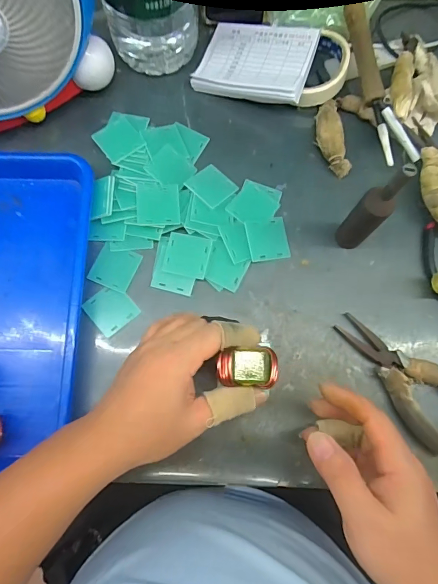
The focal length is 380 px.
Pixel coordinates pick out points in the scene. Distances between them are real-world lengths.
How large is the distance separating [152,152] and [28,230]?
165 millimetres

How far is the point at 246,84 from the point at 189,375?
34.8 centimetres

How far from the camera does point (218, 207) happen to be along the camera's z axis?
42.6cm

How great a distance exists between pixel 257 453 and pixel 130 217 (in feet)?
0.91

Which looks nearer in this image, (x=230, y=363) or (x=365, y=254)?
(x=230, y=363)

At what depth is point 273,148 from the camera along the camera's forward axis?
1.500ft

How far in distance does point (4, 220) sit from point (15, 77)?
0.484 ft

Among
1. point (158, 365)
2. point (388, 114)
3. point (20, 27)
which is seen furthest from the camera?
point (388, 114)

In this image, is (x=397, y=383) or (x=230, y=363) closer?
(x=230, y=363)

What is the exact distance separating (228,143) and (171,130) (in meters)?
0.07

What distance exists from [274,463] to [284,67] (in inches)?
17.05

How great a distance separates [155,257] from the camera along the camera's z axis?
0.42m

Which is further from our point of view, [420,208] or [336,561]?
[420,208]

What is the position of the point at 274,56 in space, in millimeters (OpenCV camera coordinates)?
(65, -276, 449)

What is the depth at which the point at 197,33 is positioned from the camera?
0.47 meters

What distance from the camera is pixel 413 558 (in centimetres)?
25.1

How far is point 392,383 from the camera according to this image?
0.38 m

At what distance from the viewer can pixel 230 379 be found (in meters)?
0.30

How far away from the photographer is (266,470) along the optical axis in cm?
37.6

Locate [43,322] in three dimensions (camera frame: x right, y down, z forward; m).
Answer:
(-0.184, 0.032, 0.402)

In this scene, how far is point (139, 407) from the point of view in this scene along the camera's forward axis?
0.29 meters

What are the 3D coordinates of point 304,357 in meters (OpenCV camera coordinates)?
(0.090, 0.069, 0.404)

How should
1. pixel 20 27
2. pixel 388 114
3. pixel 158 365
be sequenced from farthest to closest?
pixel 388 114 > pixel 20 27 > pixel 158 365
